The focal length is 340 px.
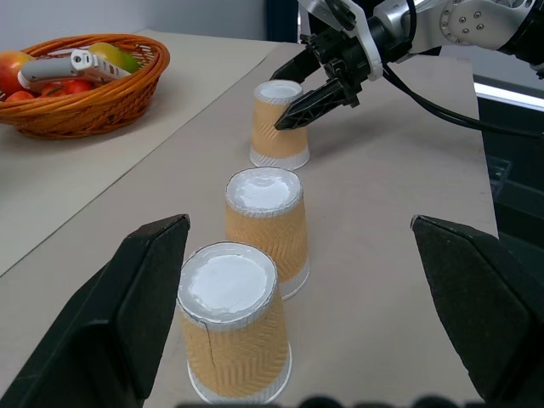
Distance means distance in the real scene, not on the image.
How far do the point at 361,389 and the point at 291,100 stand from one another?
0.848ft

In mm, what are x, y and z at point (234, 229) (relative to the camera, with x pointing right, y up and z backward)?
(-25, -17, -230)

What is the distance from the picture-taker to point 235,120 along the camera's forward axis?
0.465m

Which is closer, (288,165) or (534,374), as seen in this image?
(534,374)

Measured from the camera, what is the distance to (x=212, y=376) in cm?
18.1

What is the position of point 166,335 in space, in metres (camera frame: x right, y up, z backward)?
(-0.025, -0.032, -0.081)

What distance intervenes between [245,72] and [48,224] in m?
0.416

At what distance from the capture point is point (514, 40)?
308mm

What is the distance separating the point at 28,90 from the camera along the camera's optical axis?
454mm

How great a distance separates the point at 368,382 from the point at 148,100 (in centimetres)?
44.9

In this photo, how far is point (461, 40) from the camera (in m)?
0.325

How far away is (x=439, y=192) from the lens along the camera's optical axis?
33.8cm

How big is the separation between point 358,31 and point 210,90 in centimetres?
29.8

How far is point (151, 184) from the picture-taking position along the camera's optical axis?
14.20 inches

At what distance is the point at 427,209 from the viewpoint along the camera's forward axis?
1.049 feet

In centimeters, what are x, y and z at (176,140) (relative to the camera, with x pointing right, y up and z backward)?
(-12.1, 8.2, -42.7)

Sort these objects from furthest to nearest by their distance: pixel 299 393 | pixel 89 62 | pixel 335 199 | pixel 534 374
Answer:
pixel 89 62 > pixel 335 199 > pixel 299 393 > pixel 534 374

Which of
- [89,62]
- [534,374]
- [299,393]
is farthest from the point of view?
[89,62]

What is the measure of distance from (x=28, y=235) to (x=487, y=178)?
0.462 metres

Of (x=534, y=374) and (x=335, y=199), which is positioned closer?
(x=534, y=374)

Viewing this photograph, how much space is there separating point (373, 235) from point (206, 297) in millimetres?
180

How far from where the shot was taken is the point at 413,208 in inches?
12.65
